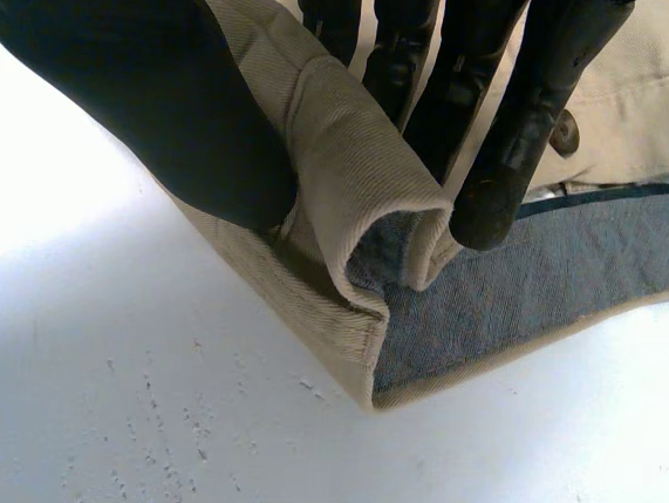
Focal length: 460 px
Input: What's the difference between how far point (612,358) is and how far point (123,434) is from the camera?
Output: About 4.4 centimeters further away.
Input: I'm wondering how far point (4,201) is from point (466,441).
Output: roughly 14.8 centimeters
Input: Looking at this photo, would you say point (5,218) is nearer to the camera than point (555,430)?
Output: yes
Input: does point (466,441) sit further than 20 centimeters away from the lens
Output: no
